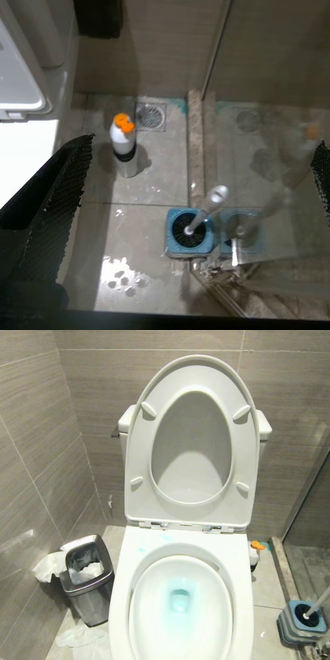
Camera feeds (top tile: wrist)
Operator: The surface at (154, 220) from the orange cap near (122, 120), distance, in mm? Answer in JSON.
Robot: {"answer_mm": 322}
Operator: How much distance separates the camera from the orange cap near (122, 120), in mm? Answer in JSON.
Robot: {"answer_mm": 636}
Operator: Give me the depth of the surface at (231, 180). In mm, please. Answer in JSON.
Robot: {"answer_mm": 822}
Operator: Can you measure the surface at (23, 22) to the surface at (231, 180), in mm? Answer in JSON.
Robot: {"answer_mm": 624}
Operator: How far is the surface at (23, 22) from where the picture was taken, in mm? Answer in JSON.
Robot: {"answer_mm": 354}
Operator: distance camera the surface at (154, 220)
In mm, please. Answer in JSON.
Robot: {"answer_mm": 829}
